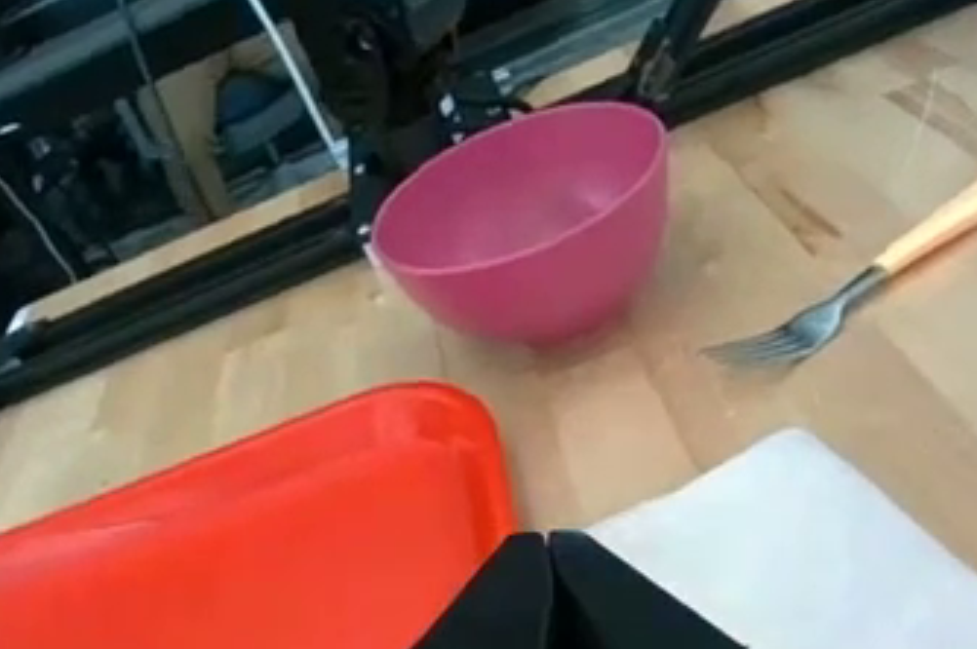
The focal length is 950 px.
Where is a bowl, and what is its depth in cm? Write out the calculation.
Pixel: (551, 279)
Edges: (401, 285), (665, 180)
Span in pixels = √((665 − 401)² + (285 − 180)²) = 284 px
Real span ≈ 12.7 cm
Depth = focal length × real span ÷ span in pixels = 950 × 12.7 ÷ 284 = 42.5 cm
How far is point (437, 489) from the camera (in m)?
0.427
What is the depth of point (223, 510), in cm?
47.5
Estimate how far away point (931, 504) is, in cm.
32.1
